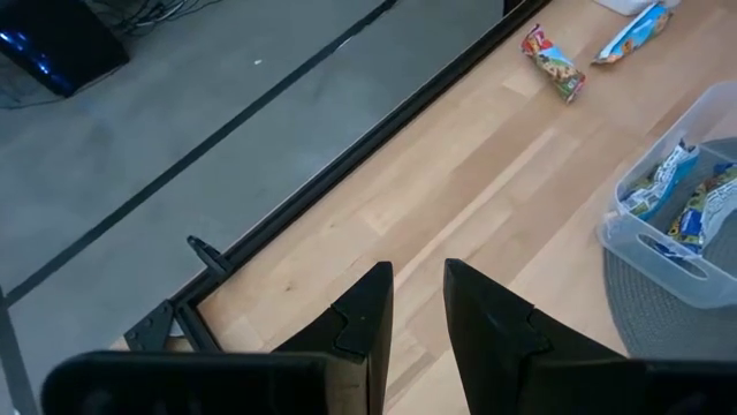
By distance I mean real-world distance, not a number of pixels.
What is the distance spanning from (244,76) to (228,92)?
0.134 metres

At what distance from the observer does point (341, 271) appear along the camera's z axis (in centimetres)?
44.0

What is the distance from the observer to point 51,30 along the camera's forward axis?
6.942ft

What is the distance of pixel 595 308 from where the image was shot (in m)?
0.371

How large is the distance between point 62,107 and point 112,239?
122.0 centimetres

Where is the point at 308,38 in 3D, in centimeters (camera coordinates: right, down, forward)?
(-36.4, -98.3, 211.3)

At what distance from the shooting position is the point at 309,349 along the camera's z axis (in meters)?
0.059

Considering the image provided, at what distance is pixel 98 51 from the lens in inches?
90.84

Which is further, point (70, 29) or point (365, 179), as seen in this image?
point (70, 29)

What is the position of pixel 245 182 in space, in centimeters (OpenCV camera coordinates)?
(-57.2, -13.0, 169.0)

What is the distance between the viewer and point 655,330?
350mm

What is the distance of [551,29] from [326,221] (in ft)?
1.485

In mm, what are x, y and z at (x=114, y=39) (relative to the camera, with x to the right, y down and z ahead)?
(-1626, -1083, 2329)

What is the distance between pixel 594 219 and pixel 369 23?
1.993 meters

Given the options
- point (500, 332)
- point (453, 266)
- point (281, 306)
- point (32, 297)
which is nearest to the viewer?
point (500, 332)

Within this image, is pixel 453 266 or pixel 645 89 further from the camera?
pixel 645 89

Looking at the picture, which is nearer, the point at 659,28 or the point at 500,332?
the point at 500,332

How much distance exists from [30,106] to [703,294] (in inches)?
129.74

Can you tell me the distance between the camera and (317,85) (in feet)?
6.256

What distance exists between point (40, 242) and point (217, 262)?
6.365 ft

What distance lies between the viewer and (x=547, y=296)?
0.385 m

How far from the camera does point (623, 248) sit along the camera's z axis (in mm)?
381

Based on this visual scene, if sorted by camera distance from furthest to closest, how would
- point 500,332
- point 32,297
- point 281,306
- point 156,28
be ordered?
point 156,28
point 32,297
point 281,306
point 500,332
